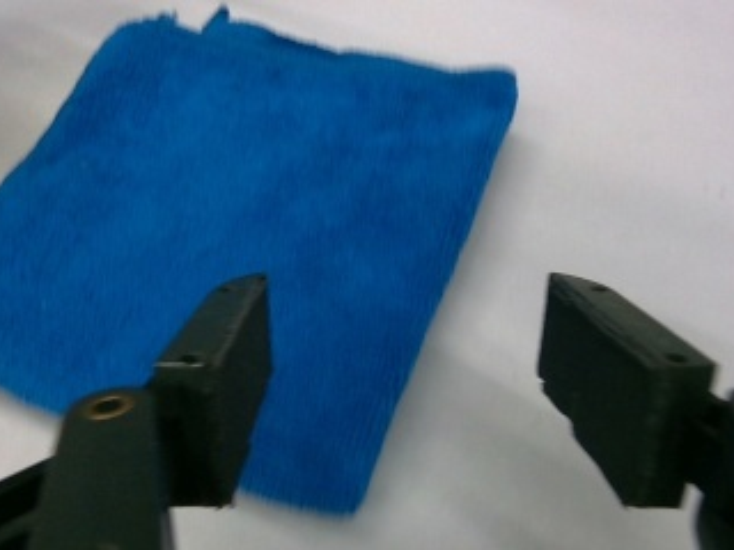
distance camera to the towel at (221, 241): 0.161 meters
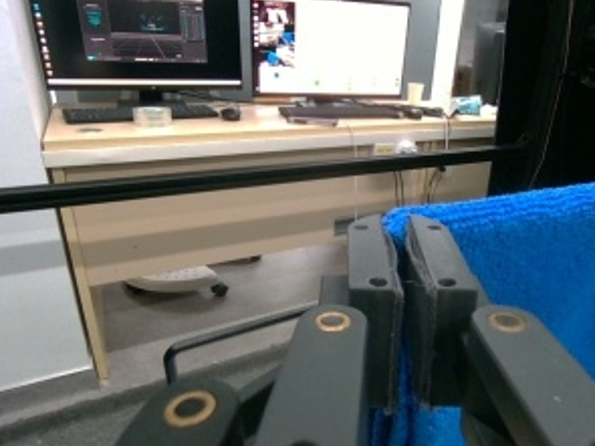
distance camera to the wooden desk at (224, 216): 1.393 meters
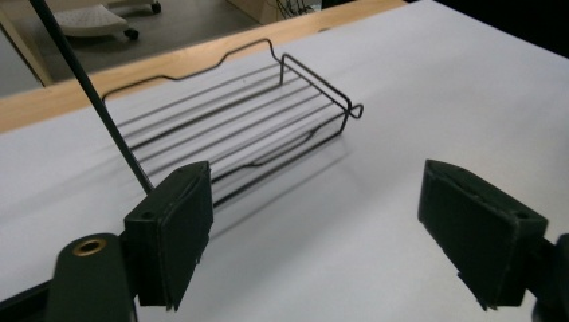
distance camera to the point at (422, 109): 0.359 meters
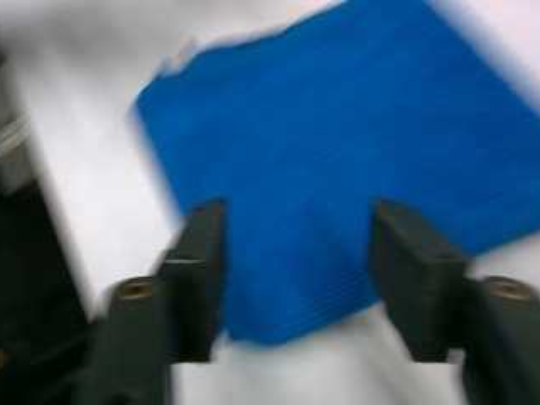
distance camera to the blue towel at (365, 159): 0.164 meters
